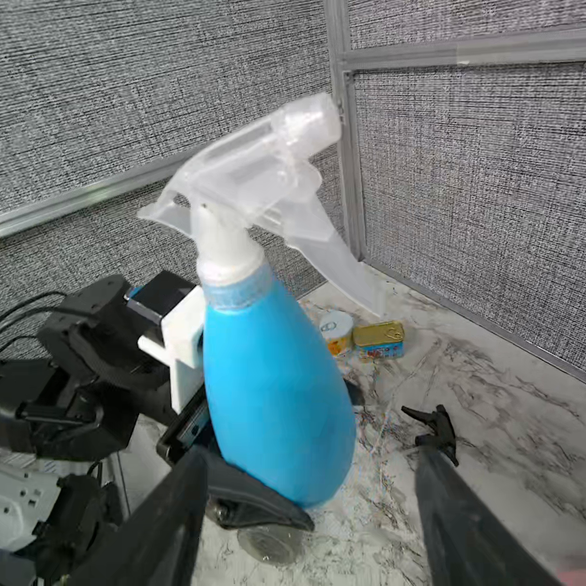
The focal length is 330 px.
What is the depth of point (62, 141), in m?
0.531
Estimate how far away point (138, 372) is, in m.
0.245
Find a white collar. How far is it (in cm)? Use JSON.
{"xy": [229, 253], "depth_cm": 13.9}
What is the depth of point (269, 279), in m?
0.154
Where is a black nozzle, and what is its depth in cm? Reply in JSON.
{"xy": [435, 429], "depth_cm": 54.0}
